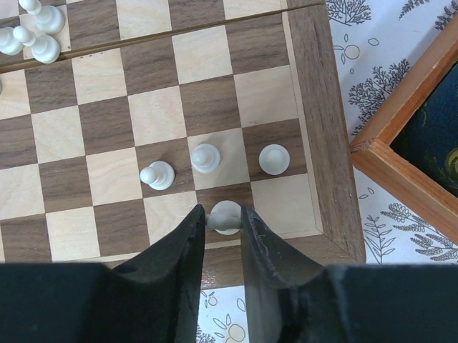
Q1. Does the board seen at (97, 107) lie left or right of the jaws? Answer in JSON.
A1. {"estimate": "left"}

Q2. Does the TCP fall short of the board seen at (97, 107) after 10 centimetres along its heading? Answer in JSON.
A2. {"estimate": false}

